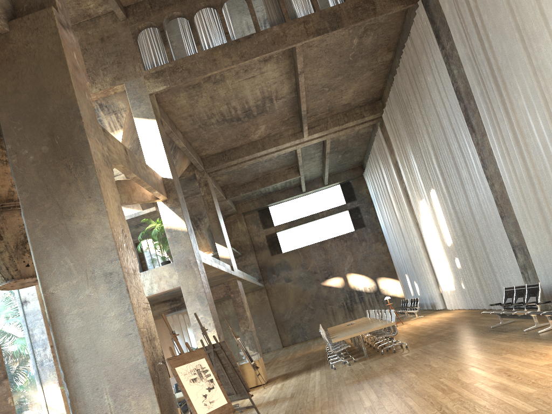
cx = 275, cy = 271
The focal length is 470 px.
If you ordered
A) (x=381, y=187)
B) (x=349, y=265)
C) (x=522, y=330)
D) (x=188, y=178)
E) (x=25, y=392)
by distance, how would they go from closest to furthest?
(x=522, y=330) < (x=188, y=178) < (x=381, y=187) < (x=349, y=265) < (x=25, y=392)

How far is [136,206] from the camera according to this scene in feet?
51.7

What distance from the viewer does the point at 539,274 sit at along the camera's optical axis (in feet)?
35.3

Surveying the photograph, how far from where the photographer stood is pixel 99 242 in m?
6.02

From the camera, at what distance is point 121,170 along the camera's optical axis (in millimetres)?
10271

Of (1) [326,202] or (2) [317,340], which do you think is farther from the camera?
(1) [326,202]

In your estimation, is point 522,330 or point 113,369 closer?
point 113,369

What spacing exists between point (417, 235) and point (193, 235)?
36.4 feet

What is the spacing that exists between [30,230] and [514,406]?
6118mm

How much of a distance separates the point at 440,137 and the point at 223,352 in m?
10.3

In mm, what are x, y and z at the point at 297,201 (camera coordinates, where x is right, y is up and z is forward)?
(2645, 8660, 58838)

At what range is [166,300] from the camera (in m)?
20.4

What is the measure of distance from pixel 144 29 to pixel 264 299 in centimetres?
1795

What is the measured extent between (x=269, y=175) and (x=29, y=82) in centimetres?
2004

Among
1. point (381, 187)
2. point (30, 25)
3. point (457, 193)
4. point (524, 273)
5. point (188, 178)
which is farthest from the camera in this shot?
point (381, 187)

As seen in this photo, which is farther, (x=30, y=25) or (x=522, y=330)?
(x=522, y=330)

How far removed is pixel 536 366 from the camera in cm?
636

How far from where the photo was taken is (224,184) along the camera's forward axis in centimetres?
2508

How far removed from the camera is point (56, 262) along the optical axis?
6049 millimetres

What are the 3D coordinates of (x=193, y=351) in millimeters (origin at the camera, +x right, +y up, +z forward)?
(-1087, -1052, 6221)

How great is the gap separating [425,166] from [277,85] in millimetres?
5846

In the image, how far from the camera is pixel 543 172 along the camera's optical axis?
30.7 feet

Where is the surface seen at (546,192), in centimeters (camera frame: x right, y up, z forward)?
(542, 157, 949)
